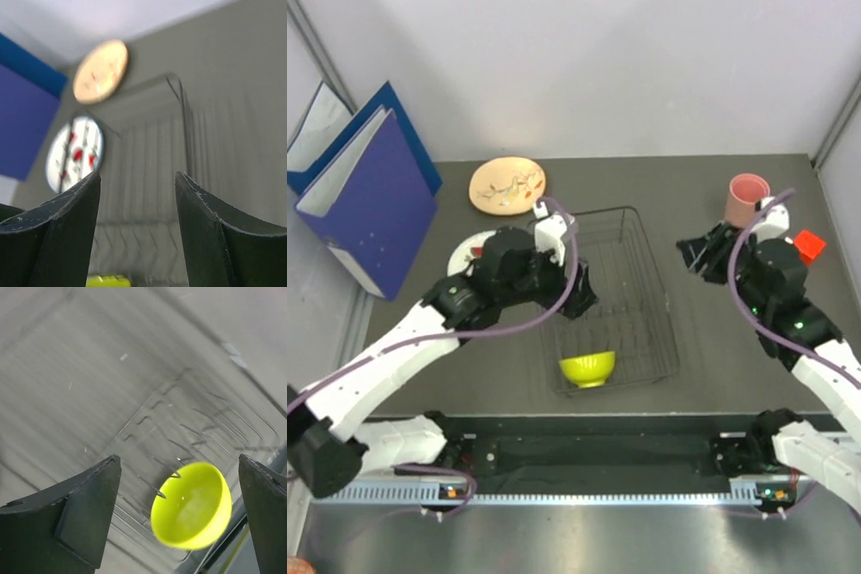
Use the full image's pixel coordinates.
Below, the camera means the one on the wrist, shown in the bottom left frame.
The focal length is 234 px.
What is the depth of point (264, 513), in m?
0.101
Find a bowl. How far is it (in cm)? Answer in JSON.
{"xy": [192, 503], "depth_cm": 31.8}
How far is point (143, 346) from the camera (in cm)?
38.1
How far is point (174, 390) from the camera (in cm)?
38.7
